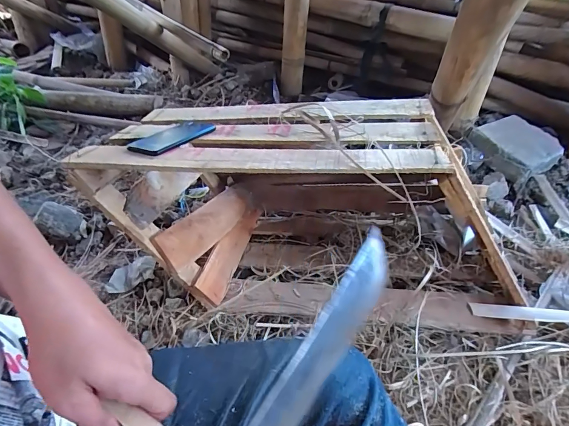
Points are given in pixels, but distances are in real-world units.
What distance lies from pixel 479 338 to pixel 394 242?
23.6 cm

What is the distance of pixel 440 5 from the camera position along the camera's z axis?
3.910 ft

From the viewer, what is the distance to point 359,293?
30.9cm

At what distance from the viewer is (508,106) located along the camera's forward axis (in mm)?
1258

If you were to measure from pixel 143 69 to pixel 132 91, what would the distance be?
0.284 metres

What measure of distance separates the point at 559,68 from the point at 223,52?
1.085 metres

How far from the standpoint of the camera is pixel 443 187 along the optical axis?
0.495 metres

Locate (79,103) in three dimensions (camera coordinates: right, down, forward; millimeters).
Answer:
(-789, -420, 1359)

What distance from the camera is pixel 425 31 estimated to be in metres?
1.149

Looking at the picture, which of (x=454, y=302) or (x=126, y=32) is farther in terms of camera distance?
(x=126, y=32)

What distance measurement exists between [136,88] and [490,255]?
149.6 centimetres

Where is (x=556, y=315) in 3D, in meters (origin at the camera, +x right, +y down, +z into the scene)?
(0.432, 0.163, 0.563)

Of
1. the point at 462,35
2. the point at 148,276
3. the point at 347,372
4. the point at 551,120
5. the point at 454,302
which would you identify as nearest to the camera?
the point at 347,372

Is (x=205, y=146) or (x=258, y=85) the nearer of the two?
(x=205, y=146)

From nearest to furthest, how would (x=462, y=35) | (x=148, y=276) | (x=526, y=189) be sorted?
(x=462, y=35) → (x=148, y=276) → (x=526, y=189)

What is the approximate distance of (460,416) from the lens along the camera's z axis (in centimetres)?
56.0

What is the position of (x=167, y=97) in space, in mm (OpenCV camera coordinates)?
(-481, -476, 1454)

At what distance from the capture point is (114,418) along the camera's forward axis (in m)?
0.265

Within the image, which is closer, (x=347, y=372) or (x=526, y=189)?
(x=347, y=372)

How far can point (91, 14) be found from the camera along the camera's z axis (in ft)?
6.201

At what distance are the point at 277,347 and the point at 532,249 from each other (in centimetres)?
70.7

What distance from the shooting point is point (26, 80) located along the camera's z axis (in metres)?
1.409

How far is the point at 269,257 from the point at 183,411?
46.3cm
